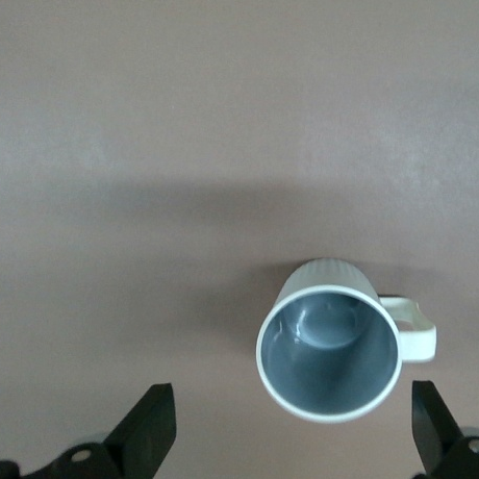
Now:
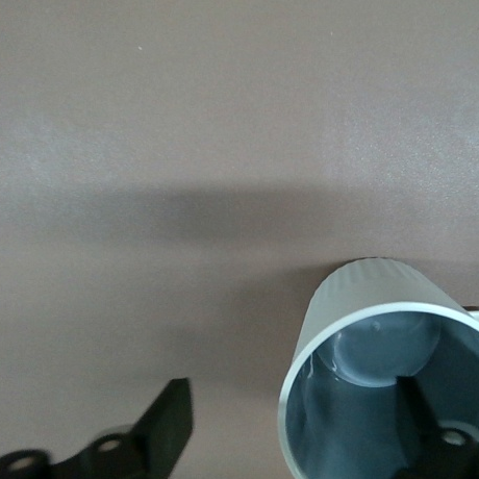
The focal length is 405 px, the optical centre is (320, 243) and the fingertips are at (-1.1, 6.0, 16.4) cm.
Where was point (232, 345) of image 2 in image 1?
[227, 314]
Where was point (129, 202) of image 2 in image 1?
[155, 197]
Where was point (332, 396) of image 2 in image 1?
[296, 352]
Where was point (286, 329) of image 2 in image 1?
[265, 304]
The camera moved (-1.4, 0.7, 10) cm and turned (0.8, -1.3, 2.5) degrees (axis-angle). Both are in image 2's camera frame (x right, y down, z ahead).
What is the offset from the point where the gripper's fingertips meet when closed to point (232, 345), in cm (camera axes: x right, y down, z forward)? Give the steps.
Match in image 1: (227, 314)
Lens distortion: small
With the camera's turn undone = (227, 314) rotated by (-0.8, 1.3, -2.5) degrees = (240, 323)
Parallax in y = 323 - 345 = -22 px
Pixels from centre = 323 - 243 = 80 px
Depth = (focal length * move down - pixels from centre * move ahead) / parallax = (405 * 0.7 - 80 * 10) / (-22) = (283.5 - 800) / (-22) = -516.5 / (-22) = 23.5 cm
Right of the camera = (x - centre x) * depth / focal length = (232 - 320) * 23.5 / 405 = -5.1 cm
Down from the camera = (y - centre y) * depth / focal length = (345 - 243) * 23.5 / 405 = 5.9 cm
Offset = (right, down, depth) - fingertips = (-5.1, 5.9, 23.5) - (-1.1, 6.0, 16.4) = (-4.0, -0.1, 7.1) cm
Between the fingers? no
